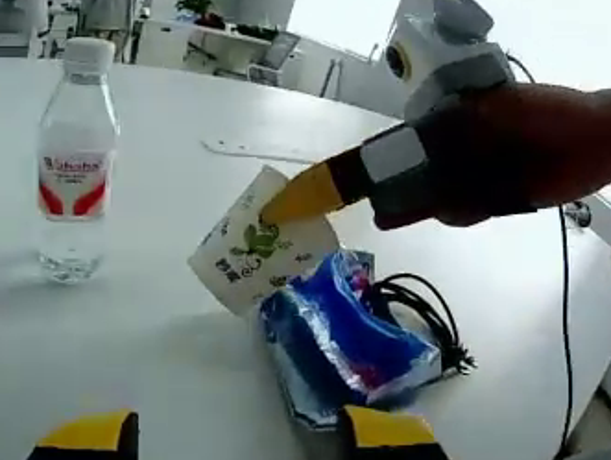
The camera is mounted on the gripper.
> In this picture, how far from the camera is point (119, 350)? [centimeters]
22.5 cm
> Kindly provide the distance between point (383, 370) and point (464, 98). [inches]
7.3 in
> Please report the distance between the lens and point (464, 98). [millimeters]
199 mm
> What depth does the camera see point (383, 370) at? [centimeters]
26.3 cm
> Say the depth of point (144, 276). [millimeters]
293 mm
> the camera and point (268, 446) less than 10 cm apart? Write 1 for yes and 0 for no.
0
